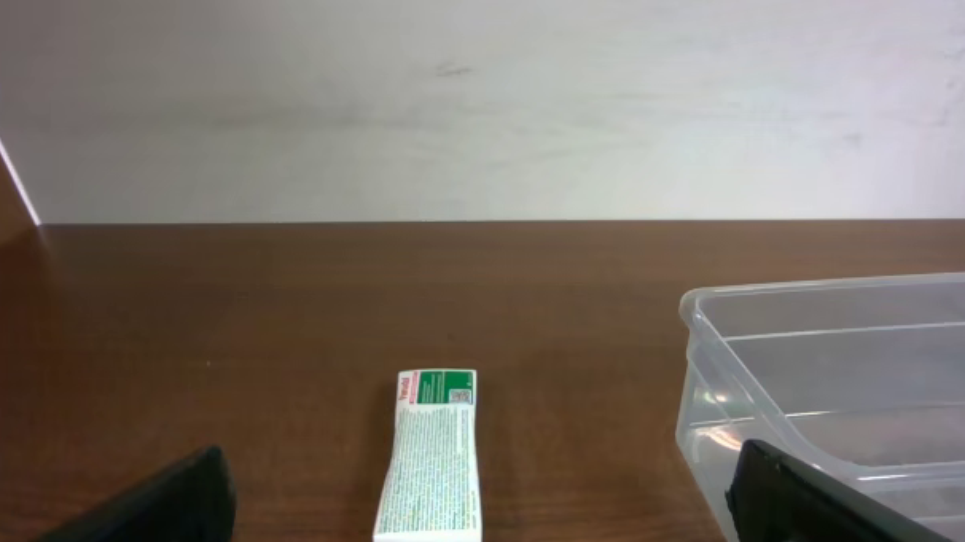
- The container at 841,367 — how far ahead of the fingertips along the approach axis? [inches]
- Roughly 7.8 in.
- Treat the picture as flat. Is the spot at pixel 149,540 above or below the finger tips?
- In the picture, the spot at pixel 149,540 is below the finger tips.
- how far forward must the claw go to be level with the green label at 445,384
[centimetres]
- The green label at 445,384: 19.2 cm.
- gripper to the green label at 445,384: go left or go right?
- I'd say left.
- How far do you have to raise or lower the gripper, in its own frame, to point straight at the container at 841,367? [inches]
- For the arm to point straight at the container at 841,367, its up/down shift in the gripper's frame is 4.5 in down.
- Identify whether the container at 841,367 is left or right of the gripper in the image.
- I'd say right.
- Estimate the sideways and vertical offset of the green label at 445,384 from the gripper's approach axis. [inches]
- Move the gripper 1.0 in to the left and 4.9 in down.
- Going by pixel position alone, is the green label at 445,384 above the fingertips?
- Yes.
